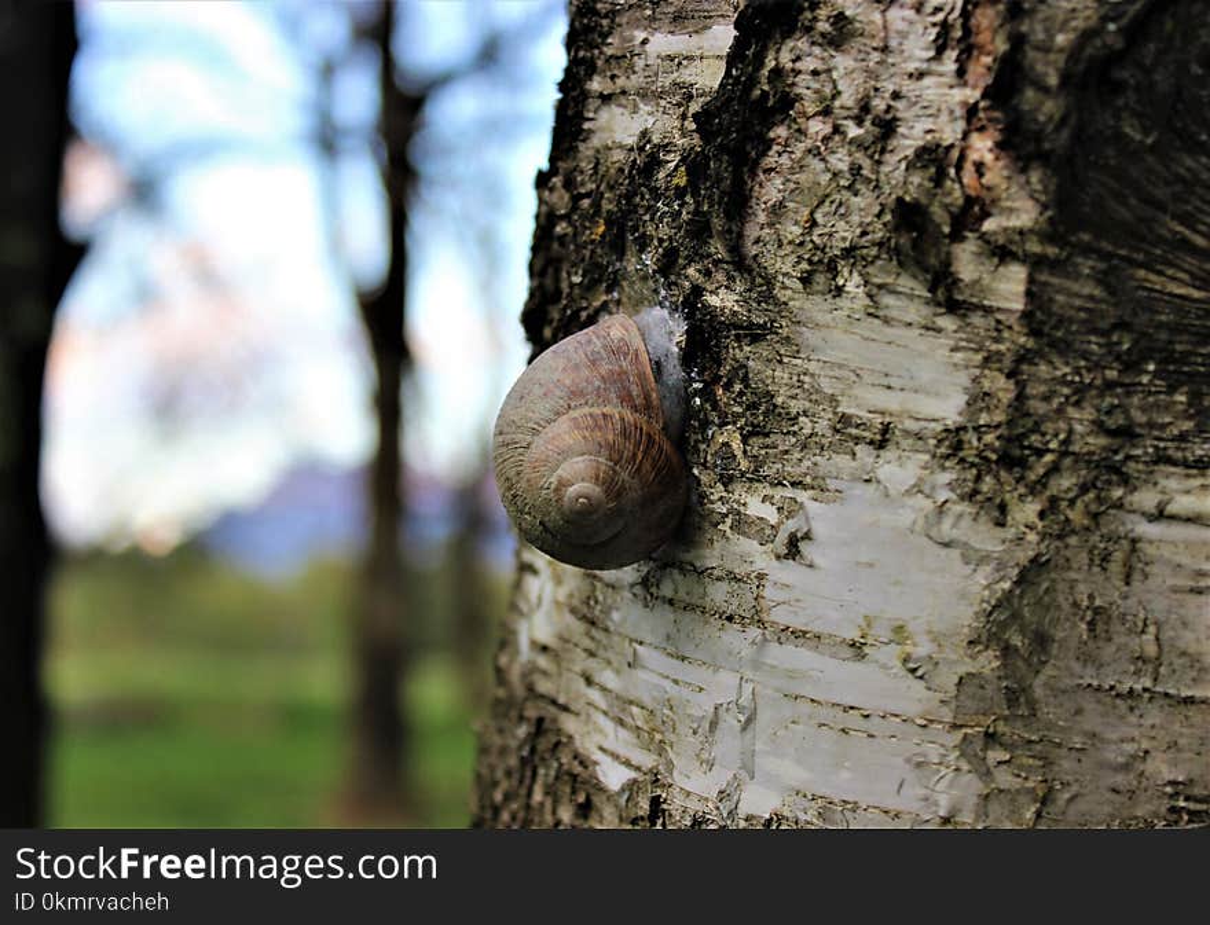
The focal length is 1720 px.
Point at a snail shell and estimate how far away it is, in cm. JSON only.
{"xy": [591, 450], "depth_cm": 26.5}
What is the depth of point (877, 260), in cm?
25.7
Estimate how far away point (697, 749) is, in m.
0.265
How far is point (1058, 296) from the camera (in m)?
0.254
